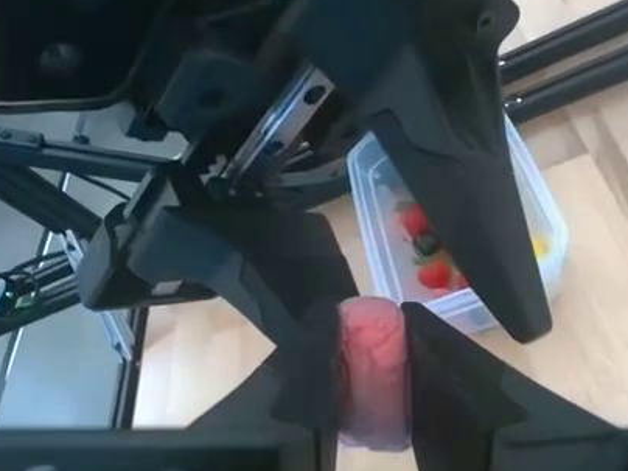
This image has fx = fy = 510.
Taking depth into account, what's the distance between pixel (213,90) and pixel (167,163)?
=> It comes to 2.8 cm.
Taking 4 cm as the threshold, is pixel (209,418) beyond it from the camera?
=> Yes
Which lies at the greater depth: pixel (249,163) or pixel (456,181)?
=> Pixel (249,163), by depth.
